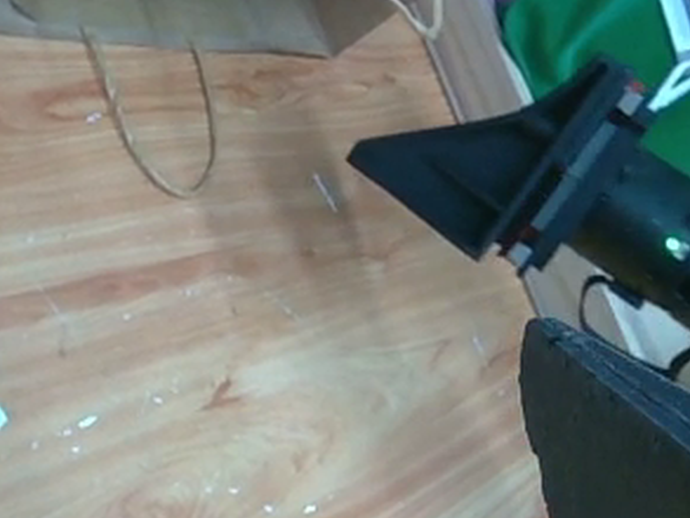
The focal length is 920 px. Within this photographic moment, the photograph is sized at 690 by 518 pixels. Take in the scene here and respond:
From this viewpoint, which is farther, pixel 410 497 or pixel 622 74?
pixel 410 497

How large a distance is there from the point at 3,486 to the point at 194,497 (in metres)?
0.090

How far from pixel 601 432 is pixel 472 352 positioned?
0.480 meters

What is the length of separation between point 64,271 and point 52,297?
1.4 cm

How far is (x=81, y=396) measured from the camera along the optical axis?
1.262ft

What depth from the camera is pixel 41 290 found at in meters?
0.388

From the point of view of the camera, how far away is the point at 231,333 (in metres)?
0.457

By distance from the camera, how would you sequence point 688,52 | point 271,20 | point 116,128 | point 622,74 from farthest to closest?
point 271,20, point 116,128, point 688,52, point 622,74

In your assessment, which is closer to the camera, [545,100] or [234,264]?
[545,100]

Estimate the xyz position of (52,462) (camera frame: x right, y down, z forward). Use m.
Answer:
(-0.118, 0.082, 0.364)

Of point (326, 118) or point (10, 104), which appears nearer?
point (10, 104)

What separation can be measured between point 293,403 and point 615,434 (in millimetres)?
364

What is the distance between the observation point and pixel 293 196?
1.730ft

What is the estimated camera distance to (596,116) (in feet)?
1.260

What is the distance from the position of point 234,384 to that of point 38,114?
6.29 inches

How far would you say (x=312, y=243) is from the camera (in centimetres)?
52.4

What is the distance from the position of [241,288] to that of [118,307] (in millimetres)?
77

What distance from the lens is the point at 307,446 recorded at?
46.5cm

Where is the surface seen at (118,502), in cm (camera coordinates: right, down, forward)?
(-9.4, 10.1, 37.9)

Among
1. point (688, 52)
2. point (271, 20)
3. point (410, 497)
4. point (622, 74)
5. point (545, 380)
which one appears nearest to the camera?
point (545, 380)

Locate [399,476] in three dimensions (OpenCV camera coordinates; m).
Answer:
(0.028, 0.116, 0.504)

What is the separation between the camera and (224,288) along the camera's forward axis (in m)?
0.465

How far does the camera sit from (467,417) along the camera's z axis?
565 mm
